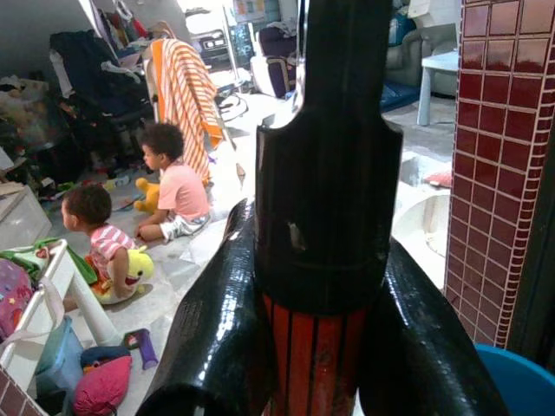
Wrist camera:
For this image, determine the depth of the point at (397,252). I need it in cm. About 6.8 centimetres.
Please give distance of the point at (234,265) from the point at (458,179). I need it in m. About 0.731 metres.
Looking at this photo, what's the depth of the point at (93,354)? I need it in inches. About 41.9 inches.
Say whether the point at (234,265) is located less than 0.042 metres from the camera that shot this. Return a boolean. False
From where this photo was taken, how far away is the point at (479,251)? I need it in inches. About 27.5 inches.
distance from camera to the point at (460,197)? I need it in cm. About 70.3 centimetres.
